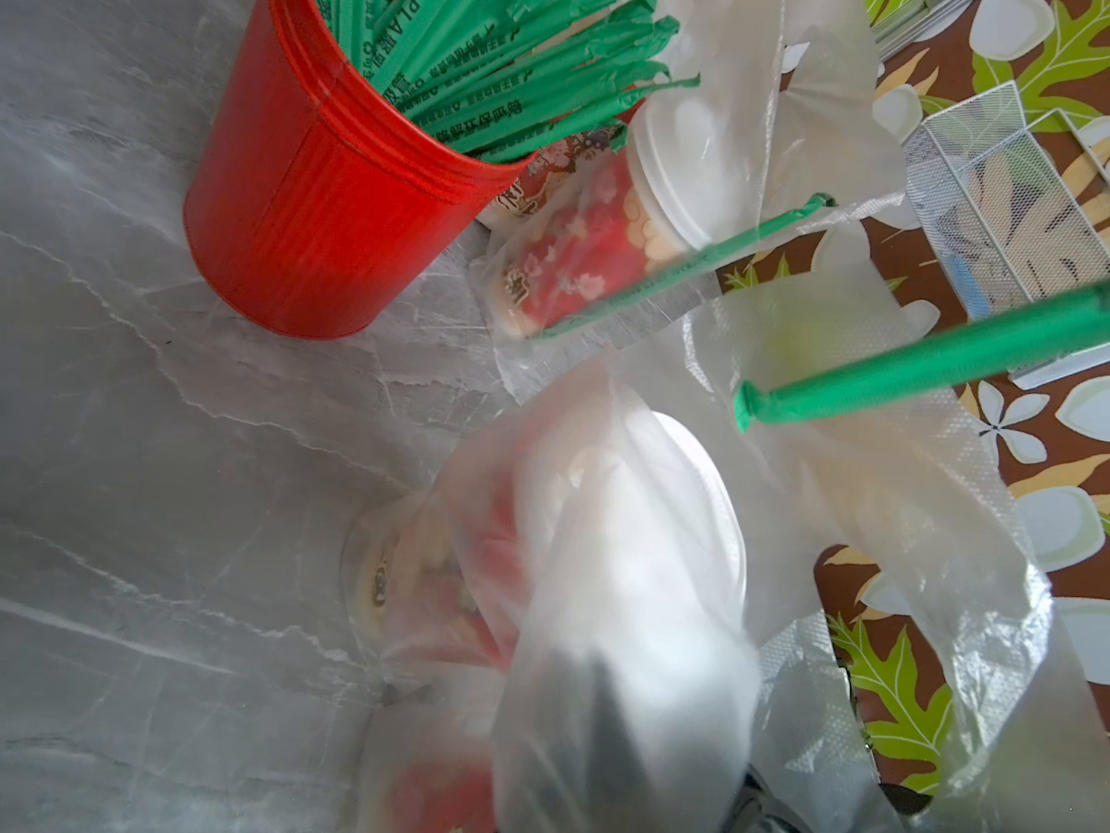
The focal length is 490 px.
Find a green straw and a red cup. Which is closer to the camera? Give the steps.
Green straw: pixel (722, 253), depth ≈ 28.0 cm
Red cup: pixel (328, 198), depth ≈ 18.7 cm
Compare the depths: 18.7 < 28.0
Answer: red cup
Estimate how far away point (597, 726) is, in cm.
7.4
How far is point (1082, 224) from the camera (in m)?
0.526
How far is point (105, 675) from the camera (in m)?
0.181
